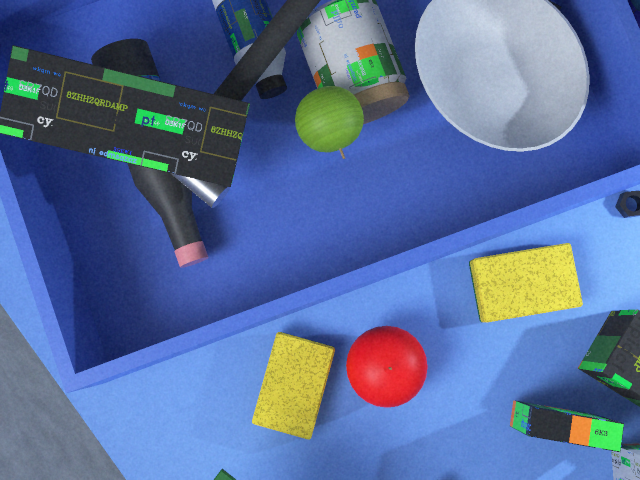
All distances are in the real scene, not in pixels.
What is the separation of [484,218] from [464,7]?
8.42 inches

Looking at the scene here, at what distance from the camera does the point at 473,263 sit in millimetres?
814

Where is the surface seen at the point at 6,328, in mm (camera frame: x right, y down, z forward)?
(-621, 175, 1598)

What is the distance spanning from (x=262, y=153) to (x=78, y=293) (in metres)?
0.24

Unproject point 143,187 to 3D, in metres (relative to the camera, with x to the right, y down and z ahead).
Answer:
(-0.174, -0.052, 0.797)

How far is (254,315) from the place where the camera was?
2.344 ft

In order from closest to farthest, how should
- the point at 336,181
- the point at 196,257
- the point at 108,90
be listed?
the point at 108,90
the point at 196,257
the point at 336,181

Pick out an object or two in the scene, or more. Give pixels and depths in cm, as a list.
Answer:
- sponge (293, 385): 80.0 cm
- nut (623, 206): 83.2 cm

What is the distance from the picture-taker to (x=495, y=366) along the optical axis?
0.83 meters

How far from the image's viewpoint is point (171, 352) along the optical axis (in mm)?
711

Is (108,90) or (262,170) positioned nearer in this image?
(108,90)

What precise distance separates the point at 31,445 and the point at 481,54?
0.98 meters

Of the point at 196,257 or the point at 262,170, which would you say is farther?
the point at 262,170

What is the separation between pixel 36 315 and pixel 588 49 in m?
0.63

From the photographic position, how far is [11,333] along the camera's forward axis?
5.263 ft

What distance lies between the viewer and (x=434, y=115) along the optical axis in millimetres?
853

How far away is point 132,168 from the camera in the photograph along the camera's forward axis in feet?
2.62

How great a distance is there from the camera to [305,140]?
74.6 cm
